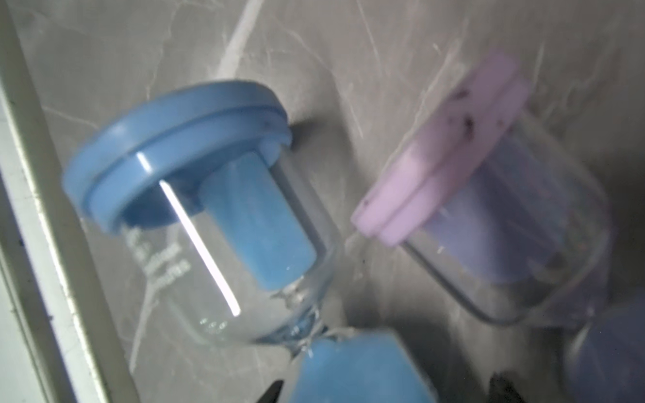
In the real scene, the surface at (268, 79) and the surface at (375, 262) are separated by 6 cm, point to point.
In the depth comparison of the surface at (336, 26) and the surface at (42, 228), the closer one is the surface at (336, 26).
The distance between the lens and the surface at (375, 262) is 9 cm.
